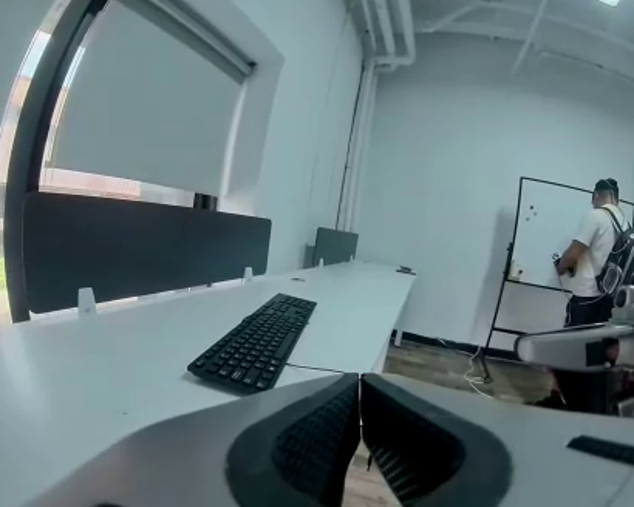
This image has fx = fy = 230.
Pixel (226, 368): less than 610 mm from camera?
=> Yes.
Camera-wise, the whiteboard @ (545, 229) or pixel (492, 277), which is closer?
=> That's the whiteboard @ (545, 229).
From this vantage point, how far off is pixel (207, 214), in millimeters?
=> Roughly 687 mm from the viewpoint.
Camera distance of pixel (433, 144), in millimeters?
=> It's roughly 1876 mm from the lens.
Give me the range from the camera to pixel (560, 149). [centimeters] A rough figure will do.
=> Roughly 138 cm from the viewpoint.
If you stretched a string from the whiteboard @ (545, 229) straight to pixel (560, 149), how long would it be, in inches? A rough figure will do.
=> 37 in or so.
